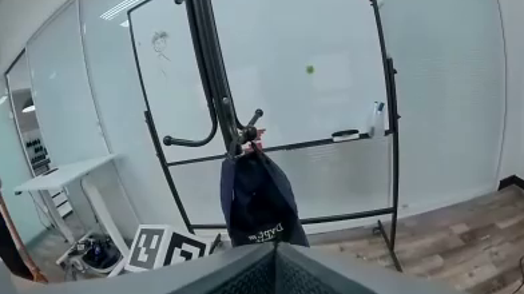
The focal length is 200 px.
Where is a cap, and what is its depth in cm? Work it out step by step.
Location: (257, 198)
Edge pixels: (223, 212), (293, 194)
Apparent size = √((293 - 223)² + (212 - 194)²) = 72 px
Real size ≈ 12.3 cm
Depth = focal length · real size / apparent size = 200 · 12.3 / 72 = 34.2 cm
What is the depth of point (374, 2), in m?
0.679
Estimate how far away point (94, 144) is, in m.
1.451
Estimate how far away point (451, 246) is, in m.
0.994
